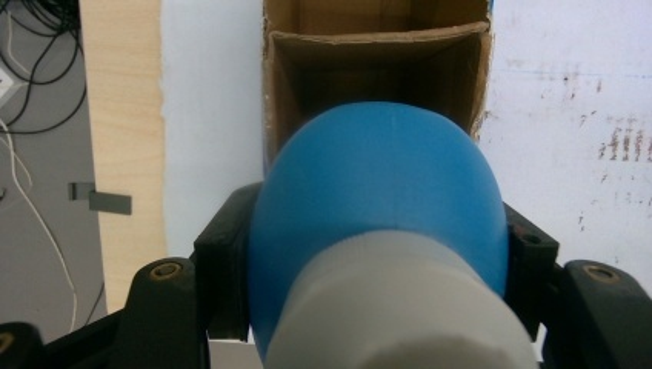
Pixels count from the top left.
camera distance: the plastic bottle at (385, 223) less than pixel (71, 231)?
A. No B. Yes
B
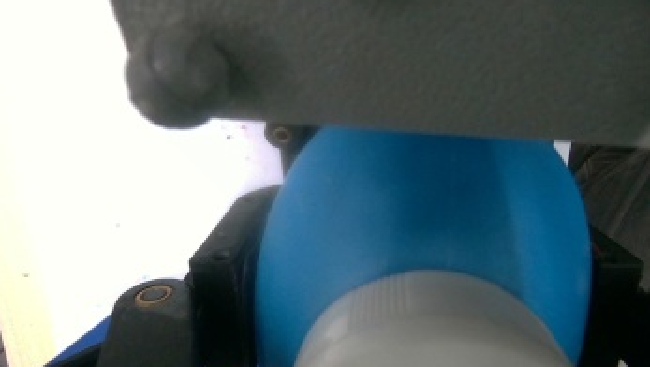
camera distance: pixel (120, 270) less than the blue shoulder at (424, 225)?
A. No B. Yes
A
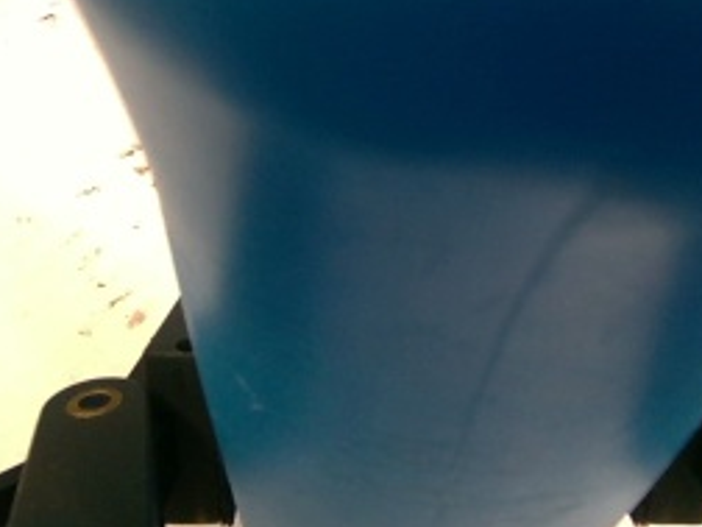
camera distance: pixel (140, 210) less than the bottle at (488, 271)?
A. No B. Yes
A
